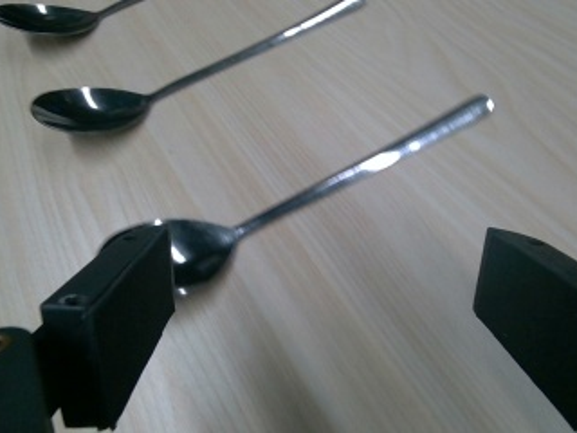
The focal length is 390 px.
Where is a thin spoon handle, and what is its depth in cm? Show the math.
Pixel: (473, 110)
Edge pixels: (234, 230), (491, 102)
Size in pixels = sqrt((491 - 234)**2 + (230 - 102)**2) = 287 px
Physical size ~ 13.6 cm
Depth = focal length * physical size / size in pixels = 390 * 13.6 / 287 = 18.5 cm
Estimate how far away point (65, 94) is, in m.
0.18
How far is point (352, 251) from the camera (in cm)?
15.8
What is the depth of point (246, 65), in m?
0.21
